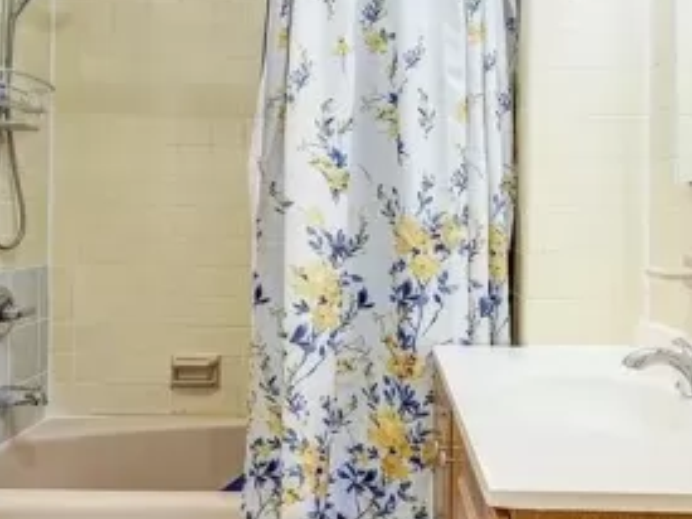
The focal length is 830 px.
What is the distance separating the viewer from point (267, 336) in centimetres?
200

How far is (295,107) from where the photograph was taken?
1884 millimetres

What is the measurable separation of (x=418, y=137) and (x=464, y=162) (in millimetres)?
121

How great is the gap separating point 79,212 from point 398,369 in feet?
5.05

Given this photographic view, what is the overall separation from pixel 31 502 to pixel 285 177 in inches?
39.5

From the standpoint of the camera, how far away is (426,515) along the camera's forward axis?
1923 millimetres

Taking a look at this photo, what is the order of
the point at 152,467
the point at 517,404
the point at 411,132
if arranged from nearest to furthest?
1. the point at 517,404
2. the point at 411,132
3. the point at 152,467

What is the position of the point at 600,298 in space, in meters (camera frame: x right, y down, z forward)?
(0.61, 0.09, 1.96)

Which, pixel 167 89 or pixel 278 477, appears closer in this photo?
pixel 278 477

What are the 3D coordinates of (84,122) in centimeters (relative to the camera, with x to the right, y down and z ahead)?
(-91, -48, 297)

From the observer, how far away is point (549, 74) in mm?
1949

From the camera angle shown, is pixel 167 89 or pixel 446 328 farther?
pixel 167 89

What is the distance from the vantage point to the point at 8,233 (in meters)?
2.63

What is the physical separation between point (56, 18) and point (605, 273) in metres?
2.09

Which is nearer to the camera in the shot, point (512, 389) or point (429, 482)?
point (512, 389)

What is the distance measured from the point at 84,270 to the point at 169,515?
1205 millimetres

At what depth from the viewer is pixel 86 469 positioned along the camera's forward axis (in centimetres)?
274

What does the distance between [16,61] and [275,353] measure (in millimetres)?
1402

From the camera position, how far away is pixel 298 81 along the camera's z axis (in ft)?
6.19

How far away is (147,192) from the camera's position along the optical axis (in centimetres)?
297

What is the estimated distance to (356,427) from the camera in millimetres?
1953

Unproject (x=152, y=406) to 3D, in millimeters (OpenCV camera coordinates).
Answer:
(-674, 518, 2972)

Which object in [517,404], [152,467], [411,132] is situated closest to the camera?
[517,404]
